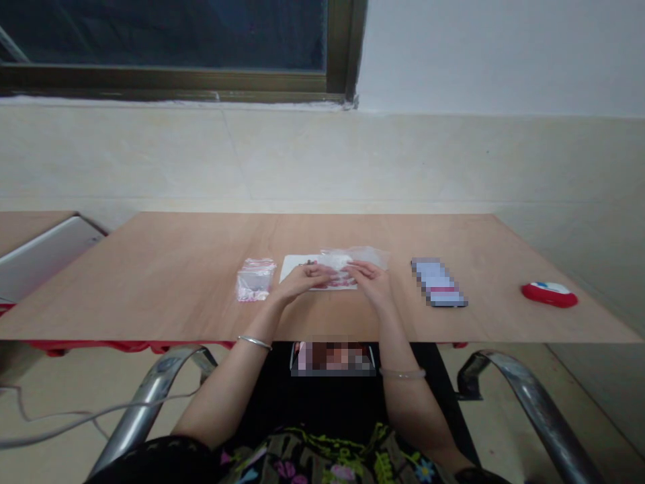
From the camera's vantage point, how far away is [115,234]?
67.0 cm

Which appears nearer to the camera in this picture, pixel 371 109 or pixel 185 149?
pixel 371 109

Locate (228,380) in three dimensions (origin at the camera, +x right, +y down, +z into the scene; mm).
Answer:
(-113, 221, 263)

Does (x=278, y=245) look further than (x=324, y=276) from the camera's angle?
Yes

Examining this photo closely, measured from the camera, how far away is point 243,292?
471 mm

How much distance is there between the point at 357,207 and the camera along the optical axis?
0.740m

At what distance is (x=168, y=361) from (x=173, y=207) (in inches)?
24.41

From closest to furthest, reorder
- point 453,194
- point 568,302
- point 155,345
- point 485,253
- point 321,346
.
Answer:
point 321,346 < point 568,302 < point 485,253 < point 453,194 < point 155,345

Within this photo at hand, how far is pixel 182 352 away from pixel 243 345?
0.409 ft

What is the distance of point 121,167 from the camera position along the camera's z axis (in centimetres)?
62.5

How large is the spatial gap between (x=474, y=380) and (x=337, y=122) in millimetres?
798

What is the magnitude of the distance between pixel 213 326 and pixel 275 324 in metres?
0.167

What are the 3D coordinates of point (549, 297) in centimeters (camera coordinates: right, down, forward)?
(47.8, 15.5, 44.7)

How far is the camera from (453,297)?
17.61 inches

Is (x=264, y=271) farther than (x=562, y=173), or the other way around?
(x=562, y=173)

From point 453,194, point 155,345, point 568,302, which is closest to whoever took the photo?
point 568,302

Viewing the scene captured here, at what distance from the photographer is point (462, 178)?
2.094 feet

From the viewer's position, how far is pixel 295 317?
437 mm

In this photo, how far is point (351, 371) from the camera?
0.382 metres

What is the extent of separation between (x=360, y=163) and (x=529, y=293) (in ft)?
1.878

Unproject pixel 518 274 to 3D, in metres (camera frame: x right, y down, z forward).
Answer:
(0.475, 0.105, 0.518)

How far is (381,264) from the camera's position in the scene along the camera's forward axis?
543 millimetres

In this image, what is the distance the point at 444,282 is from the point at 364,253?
0.655 feet
